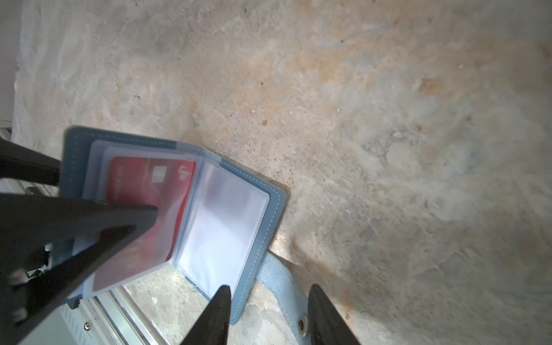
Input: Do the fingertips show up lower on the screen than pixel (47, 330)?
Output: No.
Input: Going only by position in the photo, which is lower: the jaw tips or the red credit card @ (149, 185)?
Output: The jaw tips are lower in the photo.
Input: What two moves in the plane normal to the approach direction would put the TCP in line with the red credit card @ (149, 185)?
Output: The offset is 7.0 cm left and 3.4 cm up.
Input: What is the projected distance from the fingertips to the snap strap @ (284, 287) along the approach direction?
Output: 2.2 cm from the fingertips.
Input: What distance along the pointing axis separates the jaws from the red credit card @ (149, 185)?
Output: Roughly 4.7 cm ahead of the tips.
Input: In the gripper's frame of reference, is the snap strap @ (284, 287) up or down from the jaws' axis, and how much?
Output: For the arm to point straight at the snap strap @ (284, 287), its up/down shift in the gripper's frame is 2.2 cm down.
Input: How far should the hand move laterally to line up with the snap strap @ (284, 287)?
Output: Approximately 1.3 cm right.
